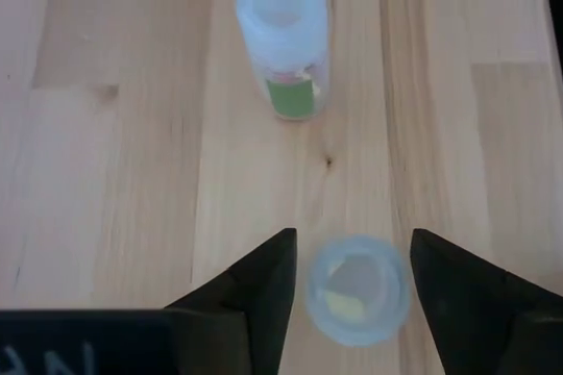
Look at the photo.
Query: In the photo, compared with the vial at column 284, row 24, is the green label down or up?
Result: Down.
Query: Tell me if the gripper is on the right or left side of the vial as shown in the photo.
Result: Right.
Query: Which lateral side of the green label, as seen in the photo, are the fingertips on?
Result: Right.
